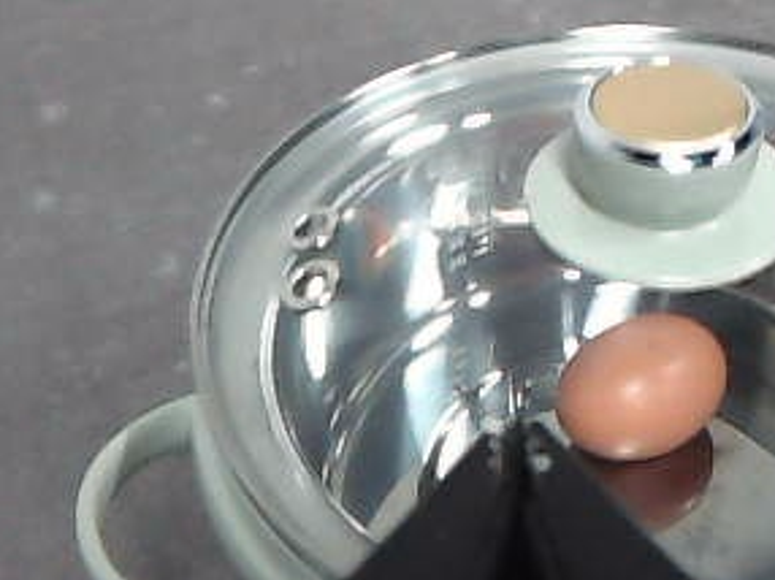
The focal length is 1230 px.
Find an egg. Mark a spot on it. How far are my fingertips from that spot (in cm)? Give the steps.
Where the fingertips would meet: at (515, 465), depth ~ 13.3 cm
Egg: at (643, 383), depth ~ 38.4 cm
Ahead = object depth - fingertip depth = 38.4 - 13.3 = 25.1 cm
Right of the fingertips ~ 4.0 cm
Down from the fingertips ~ 2.5 cm
Distance = sqrt(ahead**2 + right**2 + down**2) = sqrt(25.1**2 + 4.0**2 + 2.5**2) = 25.5 cm
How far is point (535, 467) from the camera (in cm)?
11.7
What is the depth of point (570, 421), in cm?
39.4
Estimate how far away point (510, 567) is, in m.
0.110
